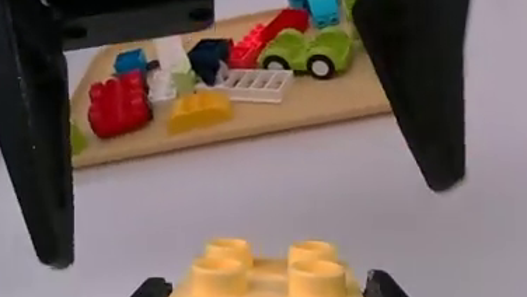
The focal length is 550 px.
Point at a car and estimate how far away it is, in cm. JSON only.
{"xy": [323, 56], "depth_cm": 55.3}
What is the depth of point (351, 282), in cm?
9.3
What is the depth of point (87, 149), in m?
0.540
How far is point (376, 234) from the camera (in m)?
0.378
